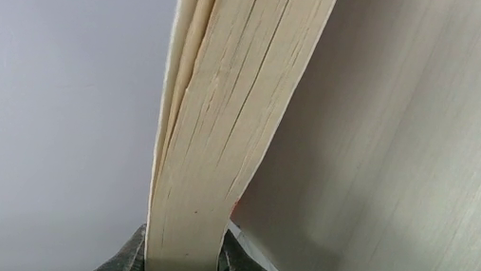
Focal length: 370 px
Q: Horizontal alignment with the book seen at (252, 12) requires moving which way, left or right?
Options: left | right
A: right
